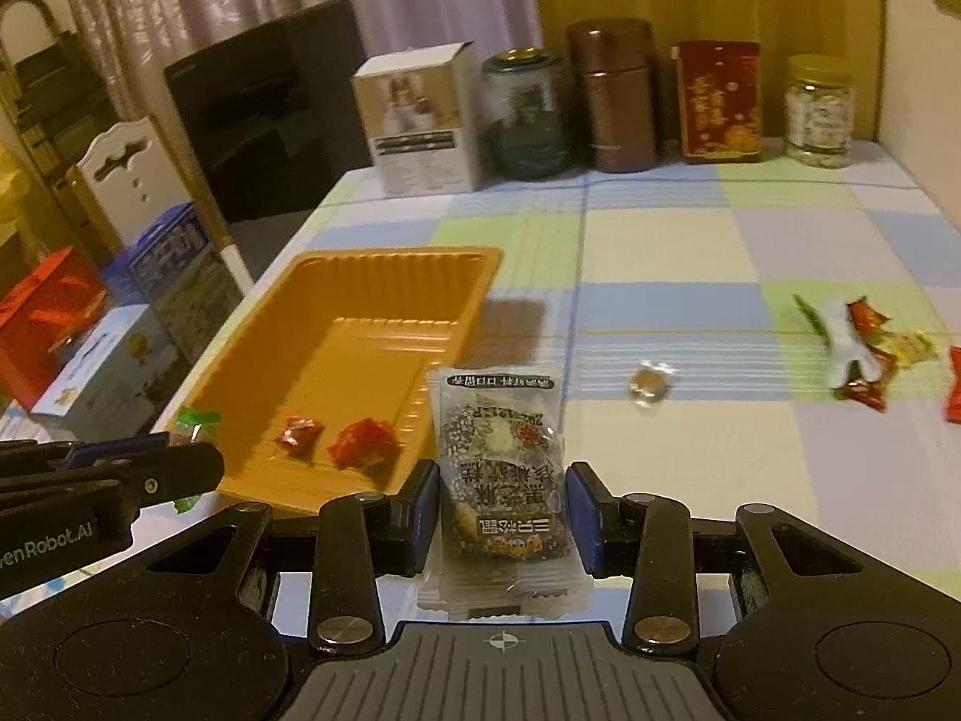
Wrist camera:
**How must the red snack packet at (369, 442) translate in the camera frame (left/right, up/down, forward/back) to arrive where the orange plastic basket at (345, 341) is? I need it in cm. No need to be exact.**
left by 6, up by 7, forward by 15

**Would the robot find the red snack packet too wide for its fingers, which open to 7 centimeters? Yes or no?**
no

